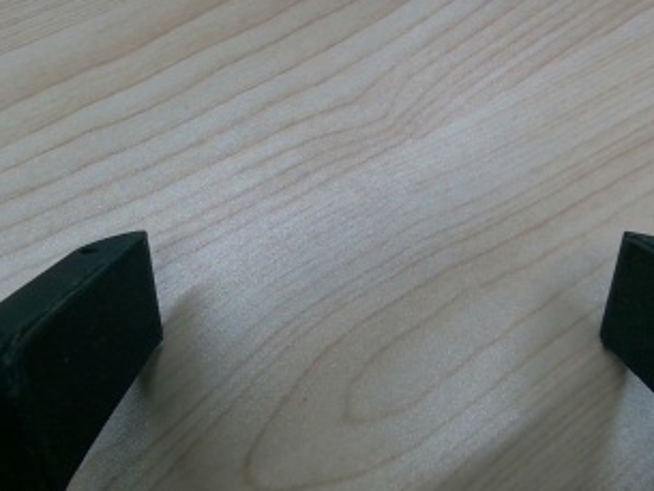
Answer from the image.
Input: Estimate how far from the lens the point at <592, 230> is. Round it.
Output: 4 inches
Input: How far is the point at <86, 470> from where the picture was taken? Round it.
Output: 3 inches
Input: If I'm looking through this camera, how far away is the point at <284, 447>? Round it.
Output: 3 inches
